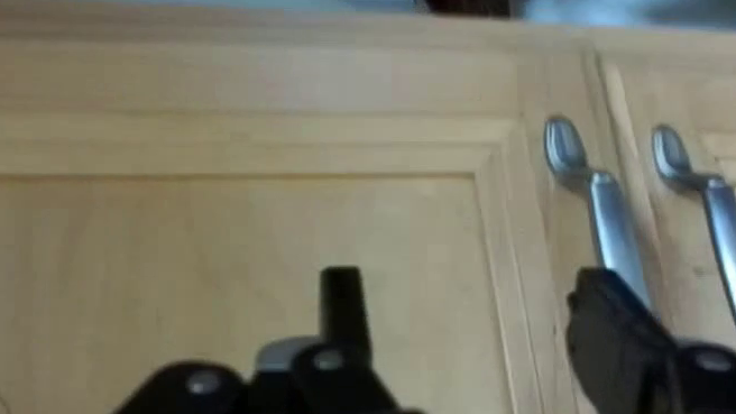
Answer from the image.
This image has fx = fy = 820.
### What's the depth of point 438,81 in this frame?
328 millimetres

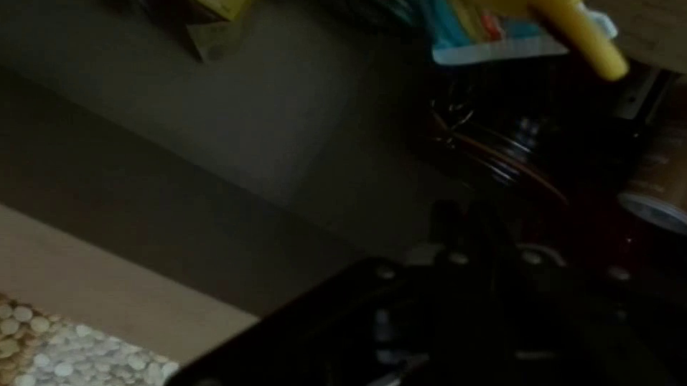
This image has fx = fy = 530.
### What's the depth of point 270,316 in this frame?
105 millimetres

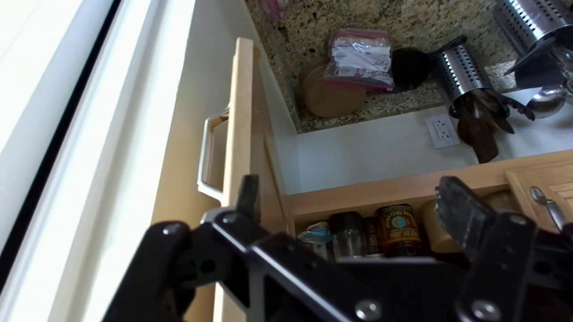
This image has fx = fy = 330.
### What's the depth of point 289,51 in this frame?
894 millimetres

